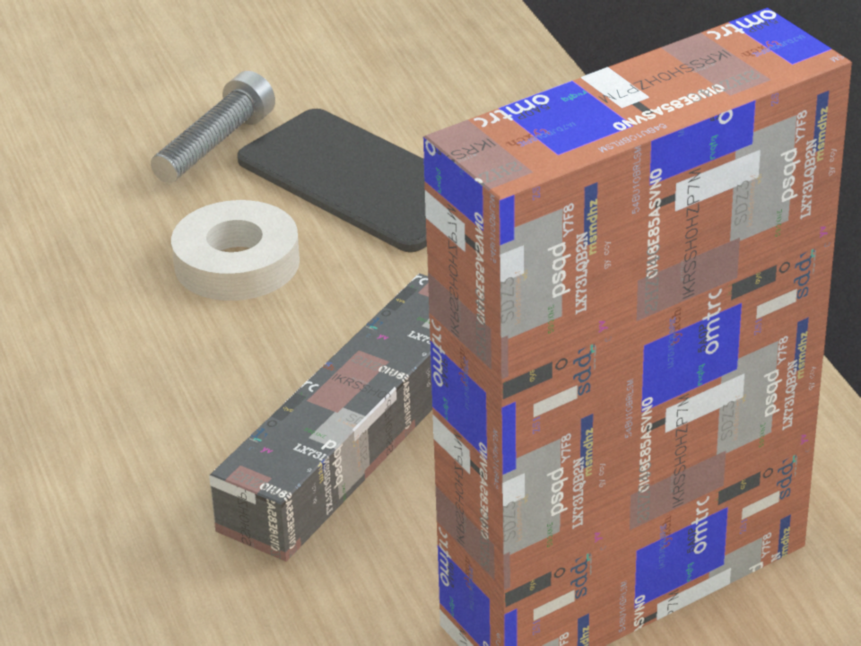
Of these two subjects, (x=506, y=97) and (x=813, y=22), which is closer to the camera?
(x=506, y=97)

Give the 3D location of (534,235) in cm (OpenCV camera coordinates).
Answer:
(4.1, -3.4, 90.6)

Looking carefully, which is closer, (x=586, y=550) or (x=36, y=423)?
(x=586, y=550)

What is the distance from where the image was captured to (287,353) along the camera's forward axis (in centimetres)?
125.6

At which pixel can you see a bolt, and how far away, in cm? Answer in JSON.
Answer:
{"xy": [215, 125], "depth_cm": 139.9}

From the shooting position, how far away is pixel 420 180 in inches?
53.97

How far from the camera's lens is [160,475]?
1.180 metres

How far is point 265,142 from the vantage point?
4.621ft

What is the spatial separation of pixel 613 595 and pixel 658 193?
0.708 ft

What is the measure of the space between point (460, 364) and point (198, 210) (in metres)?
0.403

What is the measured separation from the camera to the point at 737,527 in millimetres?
1084

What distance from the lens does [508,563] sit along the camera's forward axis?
1003mm

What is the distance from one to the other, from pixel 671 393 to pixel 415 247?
346mm

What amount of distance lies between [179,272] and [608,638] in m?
0.367

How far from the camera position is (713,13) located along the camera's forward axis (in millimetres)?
2132

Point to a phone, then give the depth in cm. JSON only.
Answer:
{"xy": [345, 175], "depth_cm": 137.7}

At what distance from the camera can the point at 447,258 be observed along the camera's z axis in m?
0.943

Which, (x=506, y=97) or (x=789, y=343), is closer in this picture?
(x=789, y=343)

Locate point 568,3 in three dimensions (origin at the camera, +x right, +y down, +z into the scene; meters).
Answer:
(0.147, -0.342, 2.475)
